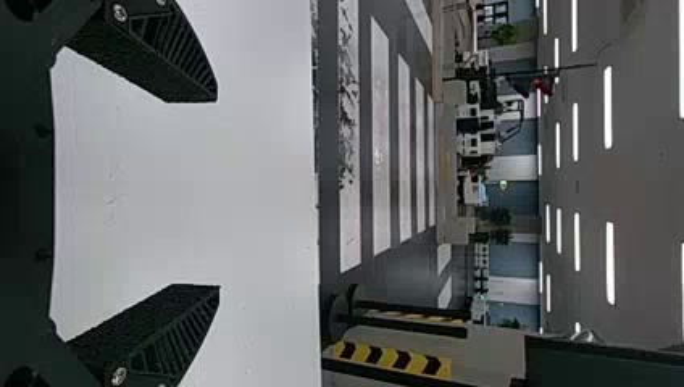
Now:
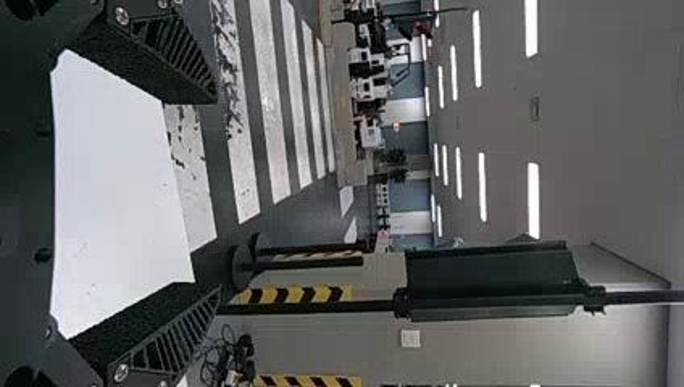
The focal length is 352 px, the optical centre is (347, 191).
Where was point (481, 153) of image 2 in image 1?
[609, 223]
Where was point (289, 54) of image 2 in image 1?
[401, 110]
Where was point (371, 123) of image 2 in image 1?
[476, 179]
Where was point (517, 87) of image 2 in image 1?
[663, 152]
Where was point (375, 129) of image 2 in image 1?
[479, 186]
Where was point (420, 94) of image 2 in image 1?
[531, 151]
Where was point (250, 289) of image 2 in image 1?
[344, 342]
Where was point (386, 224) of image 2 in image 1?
[483, 288]
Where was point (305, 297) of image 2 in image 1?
[399, 362]
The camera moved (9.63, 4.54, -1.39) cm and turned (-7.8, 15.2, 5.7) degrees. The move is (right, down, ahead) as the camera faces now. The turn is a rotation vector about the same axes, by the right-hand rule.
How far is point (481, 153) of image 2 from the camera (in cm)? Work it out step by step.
In image 1: (609, 223)
Lens distortion: small
Corrected for the turn = (609, 223) rotated by (7.8, -15.2, -5.7) degrees = (485, 155)
Shift in x = 485 − 481 = 4 px, too small to triangulate
Estimated depth ≈ 629.0 cm
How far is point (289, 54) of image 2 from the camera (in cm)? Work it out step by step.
In image 1: (401, 110)
Lens distortion: small
Corrected for the turn = (401, 110) rotated by (7.8, -15.2, -5.7) degrees = (296, 57)
Shift in x = 296 − 289 = 7 px, too small to triangulate
Estimated depth ≈ 408.9 cm
